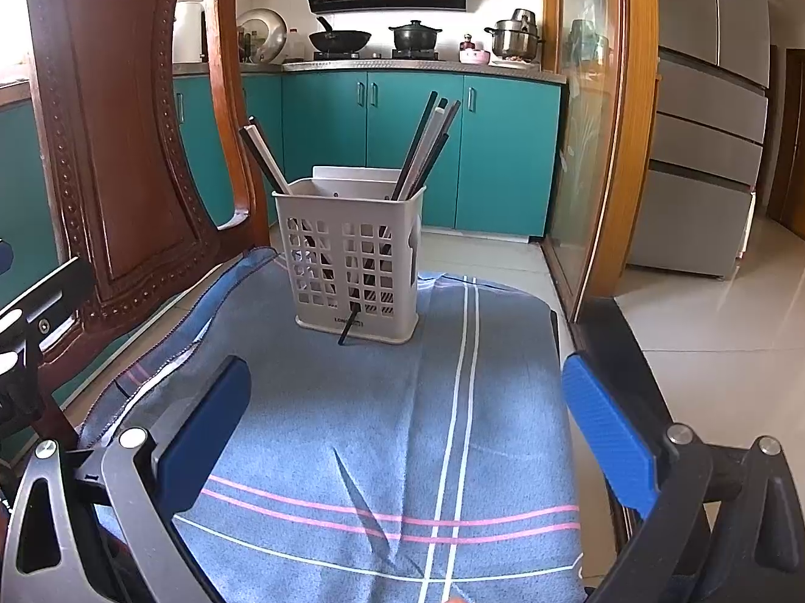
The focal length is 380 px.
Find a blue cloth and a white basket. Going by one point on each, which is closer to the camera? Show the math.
Blue cloth: at (321, 524), depth ≈ 19.2 cm
White basket: at (351, 244), depth ≈ 35.4 cm
Depths: 19.2 < 35.4
Answer: blue cloth
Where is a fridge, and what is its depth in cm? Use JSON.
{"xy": [689, 159], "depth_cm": 123.2}
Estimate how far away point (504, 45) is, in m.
1.641
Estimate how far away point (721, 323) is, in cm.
110.6
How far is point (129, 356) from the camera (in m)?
0.862
